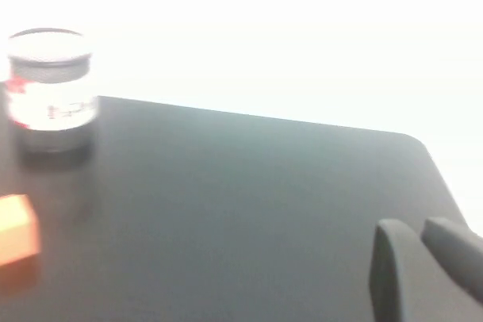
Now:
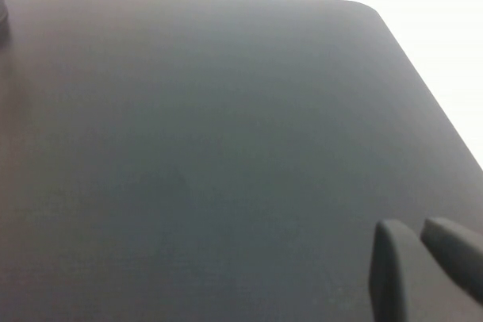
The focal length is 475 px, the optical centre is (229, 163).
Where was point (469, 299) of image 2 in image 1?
on the gripper
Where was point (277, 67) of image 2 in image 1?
[300, 220]
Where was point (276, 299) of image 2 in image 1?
out of view
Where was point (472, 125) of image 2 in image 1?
out of view
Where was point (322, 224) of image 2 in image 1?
out of view
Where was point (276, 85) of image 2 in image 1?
[298, 240]
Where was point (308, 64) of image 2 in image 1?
[329, 217]
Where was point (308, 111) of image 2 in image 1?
[328, 269]
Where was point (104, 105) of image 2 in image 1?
[142, 261]
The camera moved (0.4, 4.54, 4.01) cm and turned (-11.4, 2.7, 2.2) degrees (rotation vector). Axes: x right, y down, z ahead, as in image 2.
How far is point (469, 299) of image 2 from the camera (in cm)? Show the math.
Same point in image 1: it moves with the camera, so can't triangulate
Depth by eye ≈ 7.9 cm
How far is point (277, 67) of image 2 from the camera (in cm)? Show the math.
Same point in image 1: (300, 220)
Lens distortion: small
Without the rotation = (300, 220) rotated by (11.4, -2.7, -2.2) degrees = (277, 123)
Parallax in y = 123 - 67 = 56 px
Pixels from centre = 123 - 163 = -40 px
Depth = (focal length × move down - pixels from centre × move ahead) / parallax = (475 × 4.54 - (-40) × 4.01) / 56 = (2156.5 - (-160.4)) / 56 = 2316.9 / 56 = 41.4 cm
